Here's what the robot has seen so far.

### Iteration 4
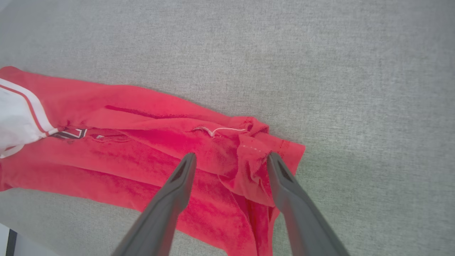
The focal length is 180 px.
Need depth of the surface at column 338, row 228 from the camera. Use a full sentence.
The surface at column 338, row 228 has a depth from the camera of 13.4 centimetres.

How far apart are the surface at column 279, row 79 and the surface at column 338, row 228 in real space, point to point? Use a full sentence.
A string stretched from the surface at column 279, row 79 to the surface at column 338, row 228 would measure 13.3 centimetres.

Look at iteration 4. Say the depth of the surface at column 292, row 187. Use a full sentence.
The range from the camera to the surface at column 292, row 187 is 7.9 centimetres.

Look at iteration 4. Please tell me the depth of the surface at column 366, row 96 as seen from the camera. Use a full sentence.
Relative to the camera, the surface at column 366, row 96 sits at a depth of 14.2 centimetres.


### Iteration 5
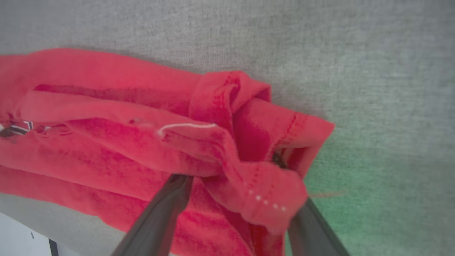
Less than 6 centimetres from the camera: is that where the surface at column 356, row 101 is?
no


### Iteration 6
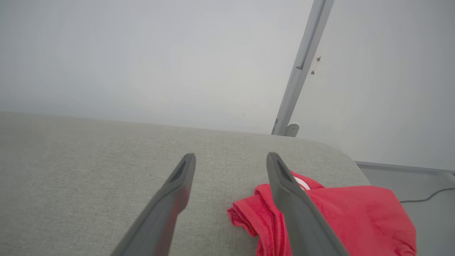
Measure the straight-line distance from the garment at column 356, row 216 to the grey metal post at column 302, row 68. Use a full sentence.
A string stretched from the garment at column 356, row 216 to the grey metal post at column 302, row 68 would measure 45.7 centimetres.

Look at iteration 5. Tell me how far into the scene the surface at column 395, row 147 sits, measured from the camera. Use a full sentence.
Seen from the camera, the surface at column 395, row 147 lies at a depth of 7.4 centimetres.

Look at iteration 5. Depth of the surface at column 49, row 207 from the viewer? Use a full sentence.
Seen from the camera, the surface at column 49, row 207 lies at a depth of 19.6 centimetres.

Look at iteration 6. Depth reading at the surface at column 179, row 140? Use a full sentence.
The scene depth at the surface at column 179, row 140 is 35.3 centimetres.

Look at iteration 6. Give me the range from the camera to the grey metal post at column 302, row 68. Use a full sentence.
The scene depth at the grey metal post at column 302, row 68 is 53.9 centimetres.

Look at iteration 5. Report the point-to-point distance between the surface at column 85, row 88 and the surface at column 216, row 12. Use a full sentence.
As the crow flies, the surface at column 85, row 88 to the surface at column 216, row 12 is 9.7 centimetres.

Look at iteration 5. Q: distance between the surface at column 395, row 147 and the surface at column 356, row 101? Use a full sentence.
Taking depth into account, the surface at column 395, row 147 and the surface at column 356, row 101 are 2.7 centimetres apart.

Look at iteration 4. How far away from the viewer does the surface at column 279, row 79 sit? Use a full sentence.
In camera coordinates, the surface at column 279, row 79 has a depth of 16.1 centimetres.

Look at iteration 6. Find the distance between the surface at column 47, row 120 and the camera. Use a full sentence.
The distance from the camera to the surface at column 47, row 120 is 37.1 centimetres.

